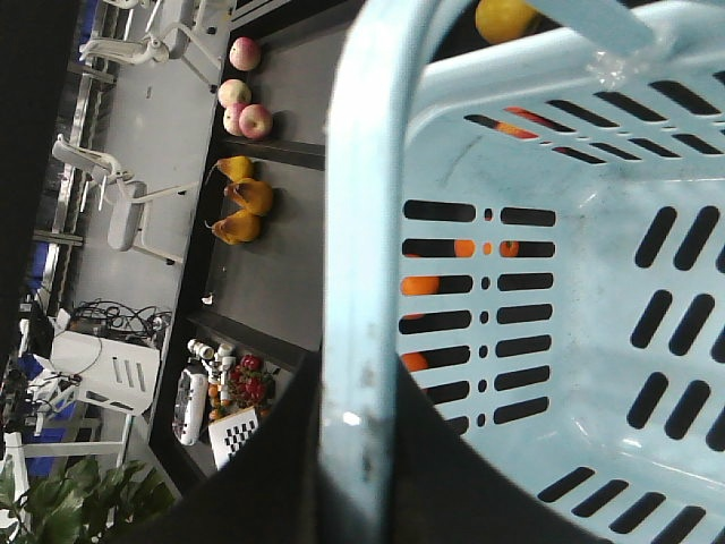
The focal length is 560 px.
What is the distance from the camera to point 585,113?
0.696 feet

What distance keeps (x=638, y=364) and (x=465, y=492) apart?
0.257 m

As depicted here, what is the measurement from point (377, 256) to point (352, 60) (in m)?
0.035

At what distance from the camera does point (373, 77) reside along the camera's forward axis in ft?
0.306

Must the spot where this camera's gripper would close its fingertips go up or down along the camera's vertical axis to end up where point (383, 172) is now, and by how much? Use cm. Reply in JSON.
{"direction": "up", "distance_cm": 4.2}

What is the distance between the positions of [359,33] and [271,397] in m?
1.104

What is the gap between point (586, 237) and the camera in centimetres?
30.8

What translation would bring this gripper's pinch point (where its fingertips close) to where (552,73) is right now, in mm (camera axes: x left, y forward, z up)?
(-62, 55, 84)

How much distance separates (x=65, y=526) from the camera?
1.854 m

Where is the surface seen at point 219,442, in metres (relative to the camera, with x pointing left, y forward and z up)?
(0.272, 1.173, -0.403)

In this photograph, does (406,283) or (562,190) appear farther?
(562,190)

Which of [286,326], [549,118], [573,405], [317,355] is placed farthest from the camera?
[286,326]

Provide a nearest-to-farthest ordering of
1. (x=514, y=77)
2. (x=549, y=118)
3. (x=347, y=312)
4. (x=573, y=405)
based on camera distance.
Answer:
(x=347, y=312), (x=514, y=77), (x=549, y=118), (x=573, y=405)

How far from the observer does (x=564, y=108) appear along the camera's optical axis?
8.04 inches

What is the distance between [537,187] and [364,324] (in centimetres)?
23.0

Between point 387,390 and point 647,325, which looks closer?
point 387,390

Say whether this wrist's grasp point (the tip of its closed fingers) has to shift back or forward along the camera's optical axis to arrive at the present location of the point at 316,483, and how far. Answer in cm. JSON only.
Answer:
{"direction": "back", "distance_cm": 3.1}

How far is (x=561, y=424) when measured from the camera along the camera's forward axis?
31.0 cm

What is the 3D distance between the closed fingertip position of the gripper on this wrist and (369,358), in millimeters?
38

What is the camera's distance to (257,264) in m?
1.276

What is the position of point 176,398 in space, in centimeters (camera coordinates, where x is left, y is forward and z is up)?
(45.0, 146.0, -38.8)

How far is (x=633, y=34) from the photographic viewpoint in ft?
0.479

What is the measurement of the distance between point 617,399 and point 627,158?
12.4 cm

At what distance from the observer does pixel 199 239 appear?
1467 mm

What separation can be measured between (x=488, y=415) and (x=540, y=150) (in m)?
0.135

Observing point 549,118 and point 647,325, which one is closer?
point 549,118

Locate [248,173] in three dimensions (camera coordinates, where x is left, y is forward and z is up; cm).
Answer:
(24.3, 134.4, 17.8)
